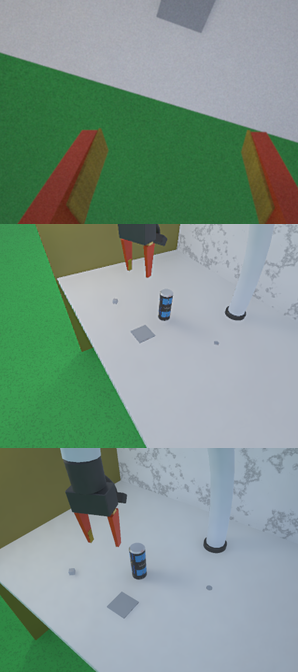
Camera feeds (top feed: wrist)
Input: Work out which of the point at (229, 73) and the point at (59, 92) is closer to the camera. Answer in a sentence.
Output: That's the point at (229, 73).
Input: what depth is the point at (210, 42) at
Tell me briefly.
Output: Roughly 32.9 cm from the viewpoint.
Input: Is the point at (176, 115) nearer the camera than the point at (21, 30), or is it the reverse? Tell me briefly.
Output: the point at (21, 30)
